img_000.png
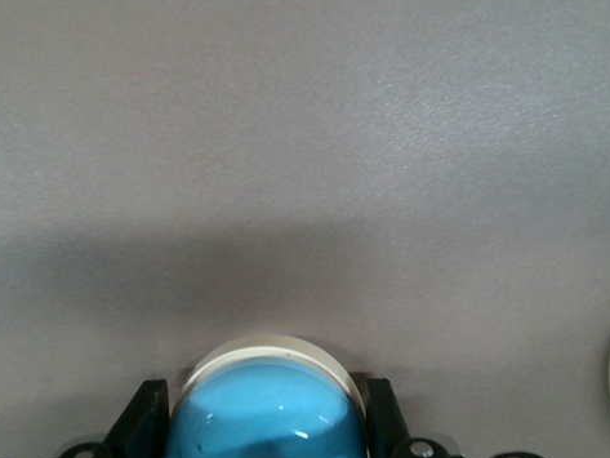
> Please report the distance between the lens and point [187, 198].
about 6.2 inches
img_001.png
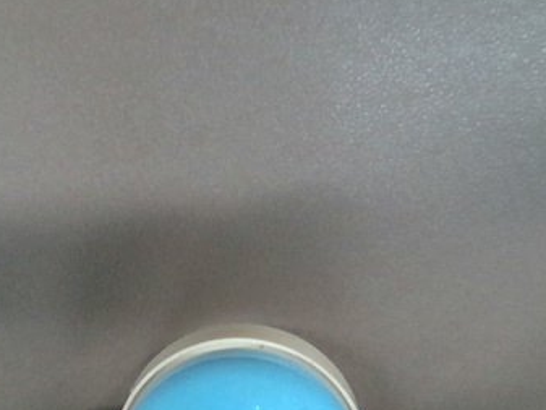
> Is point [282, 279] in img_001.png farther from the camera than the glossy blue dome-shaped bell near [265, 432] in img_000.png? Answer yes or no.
yes
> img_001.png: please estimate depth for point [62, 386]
about 6.4 inches
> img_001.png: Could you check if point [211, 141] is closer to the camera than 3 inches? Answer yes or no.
no
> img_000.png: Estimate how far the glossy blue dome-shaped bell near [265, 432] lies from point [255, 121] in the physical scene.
about 3.5 inches
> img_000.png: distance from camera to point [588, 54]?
about 6.0 inches
